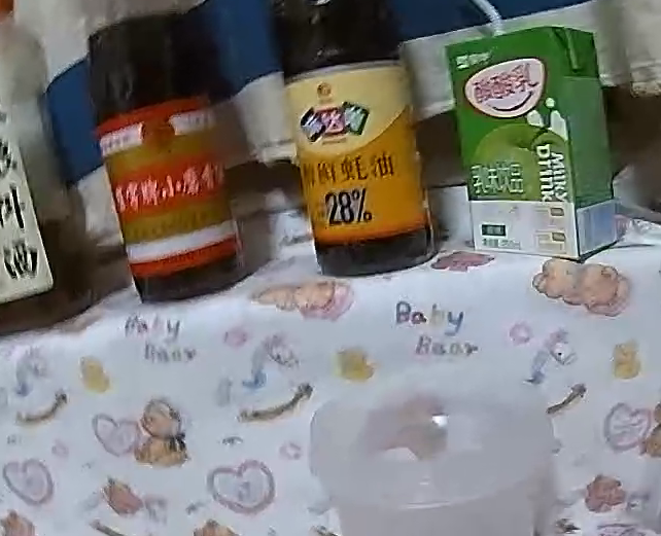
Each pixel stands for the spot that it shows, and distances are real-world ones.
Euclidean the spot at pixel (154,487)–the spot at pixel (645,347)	26.7 centimetres
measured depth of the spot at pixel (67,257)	35.1 centimetres
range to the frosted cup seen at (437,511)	19.9 centimetres
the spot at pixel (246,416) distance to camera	30.8 centimetres
